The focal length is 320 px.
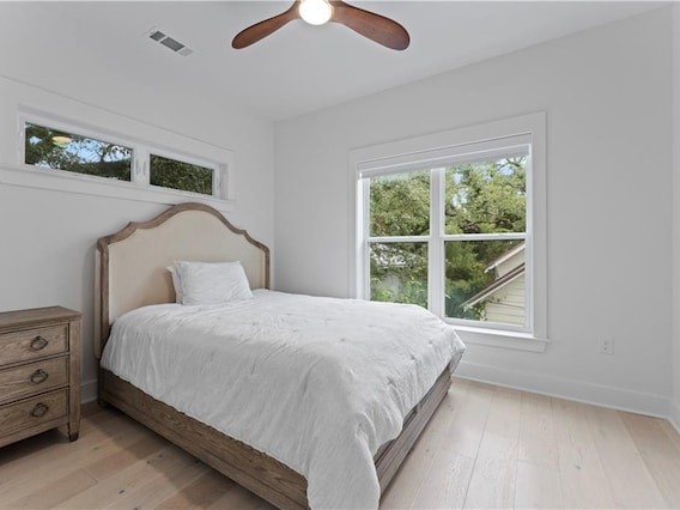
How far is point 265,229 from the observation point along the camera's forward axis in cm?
379

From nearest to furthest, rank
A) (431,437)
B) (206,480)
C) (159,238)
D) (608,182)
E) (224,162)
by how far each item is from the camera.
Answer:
(206,480)
(431,437)
(608,182)
(159,238)
(224,162)

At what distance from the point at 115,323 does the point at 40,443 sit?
72cm

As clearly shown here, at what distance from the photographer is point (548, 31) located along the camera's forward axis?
2255 mm

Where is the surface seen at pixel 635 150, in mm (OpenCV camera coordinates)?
(1945, -690, 2084)

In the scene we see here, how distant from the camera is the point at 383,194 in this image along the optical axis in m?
3.26

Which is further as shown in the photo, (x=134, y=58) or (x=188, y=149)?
(x=188, y=149)

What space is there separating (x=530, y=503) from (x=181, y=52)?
3.48 metres

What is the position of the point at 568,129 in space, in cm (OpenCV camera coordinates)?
(164, -90, 229)

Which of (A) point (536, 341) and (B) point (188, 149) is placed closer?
(A) point (536, 341)

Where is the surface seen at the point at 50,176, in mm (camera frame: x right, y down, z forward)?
(-1914, -520, 2170)

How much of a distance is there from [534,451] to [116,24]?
12.0ft

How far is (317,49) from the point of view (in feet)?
8.12

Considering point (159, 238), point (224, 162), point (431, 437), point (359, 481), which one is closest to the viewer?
point (359, 481)

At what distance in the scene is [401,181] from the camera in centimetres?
314

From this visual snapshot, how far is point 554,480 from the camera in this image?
147 centimetres

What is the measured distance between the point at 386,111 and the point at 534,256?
1.84 m

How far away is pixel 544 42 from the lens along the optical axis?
236cm

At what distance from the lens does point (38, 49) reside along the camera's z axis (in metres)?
2.13

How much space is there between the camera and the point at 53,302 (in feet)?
7.22

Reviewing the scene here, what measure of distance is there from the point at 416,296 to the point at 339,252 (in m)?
0.90

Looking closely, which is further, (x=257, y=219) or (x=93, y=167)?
(x=257, y=219)

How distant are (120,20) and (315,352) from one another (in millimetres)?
2503
